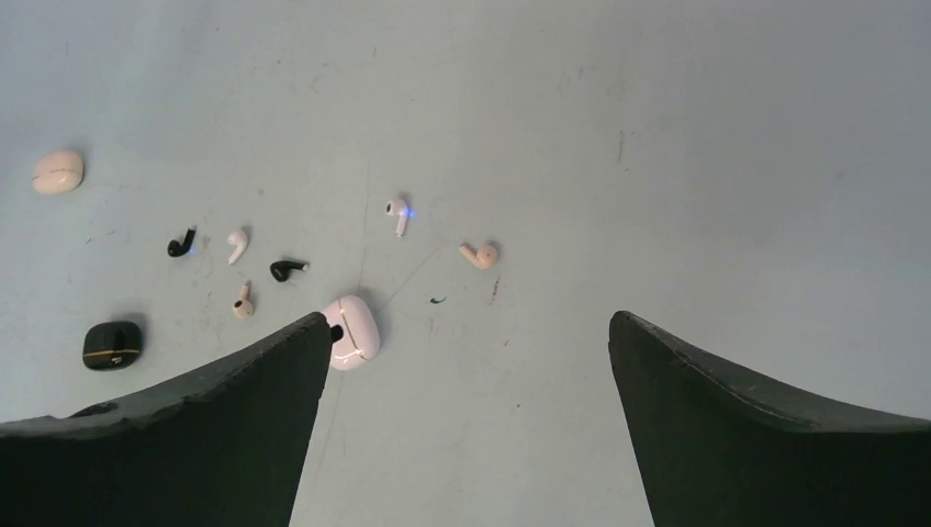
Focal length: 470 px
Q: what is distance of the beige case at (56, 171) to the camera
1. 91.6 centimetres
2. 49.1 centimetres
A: 2
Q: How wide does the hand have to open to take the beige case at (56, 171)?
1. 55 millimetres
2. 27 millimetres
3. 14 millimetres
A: 1
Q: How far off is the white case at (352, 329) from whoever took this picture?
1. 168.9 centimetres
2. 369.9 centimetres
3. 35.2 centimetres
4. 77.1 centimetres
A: 3
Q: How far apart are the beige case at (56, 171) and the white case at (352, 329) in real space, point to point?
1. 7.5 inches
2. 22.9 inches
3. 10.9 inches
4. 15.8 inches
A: 4
